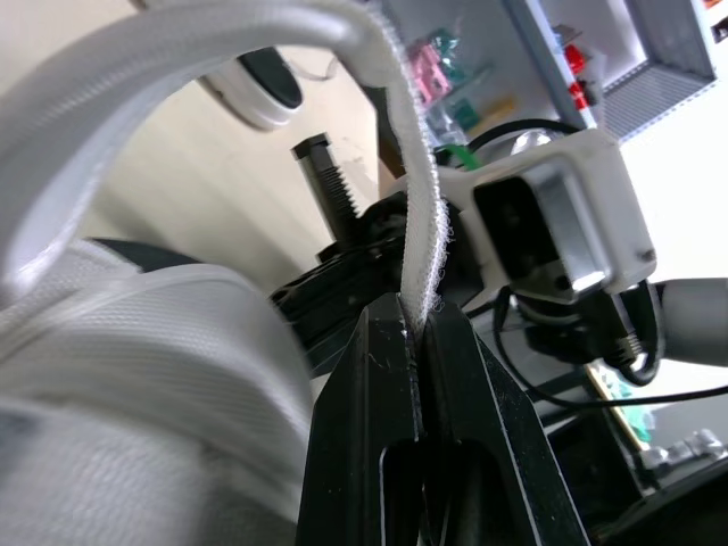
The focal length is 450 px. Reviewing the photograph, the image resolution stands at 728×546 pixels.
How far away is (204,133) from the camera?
10.11 inches

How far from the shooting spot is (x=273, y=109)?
29.9 centimetres

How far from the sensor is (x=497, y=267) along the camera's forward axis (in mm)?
161

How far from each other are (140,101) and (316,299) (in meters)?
0.102

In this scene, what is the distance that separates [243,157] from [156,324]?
209 millimetres

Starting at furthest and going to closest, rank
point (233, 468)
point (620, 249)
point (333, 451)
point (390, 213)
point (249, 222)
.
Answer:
point (249, 222), point (390, 213), point (620, 249), point (233, 468), point (333, 451)

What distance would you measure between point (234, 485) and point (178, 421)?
1.6cm

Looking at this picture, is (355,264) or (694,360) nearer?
(355,264)

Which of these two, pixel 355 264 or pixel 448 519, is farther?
pixel 355 264

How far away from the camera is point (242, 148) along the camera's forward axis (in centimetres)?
28.6

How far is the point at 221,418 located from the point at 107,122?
57mm

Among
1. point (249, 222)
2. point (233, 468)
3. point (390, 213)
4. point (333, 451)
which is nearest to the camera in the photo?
point (333, 451)

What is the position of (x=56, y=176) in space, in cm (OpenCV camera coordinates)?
(-4.5, -1.4, 6.4)

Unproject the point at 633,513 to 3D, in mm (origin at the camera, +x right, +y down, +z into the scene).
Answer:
(172, 155, 284)

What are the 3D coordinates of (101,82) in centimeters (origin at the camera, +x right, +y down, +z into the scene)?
(-3.7, -2.7, 6.2)

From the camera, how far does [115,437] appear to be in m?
0.077

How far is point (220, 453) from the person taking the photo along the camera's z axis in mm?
87

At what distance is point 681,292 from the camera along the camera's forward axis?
1.080 feet

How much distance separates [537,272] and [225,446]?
0.104 meters

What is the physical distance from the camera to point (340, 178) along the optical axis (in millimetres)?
173

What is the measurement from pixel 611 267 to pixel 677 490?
0.243 metres

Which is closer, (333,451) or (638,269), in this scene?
(333,451)

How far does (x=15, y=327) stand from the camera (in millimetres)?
80
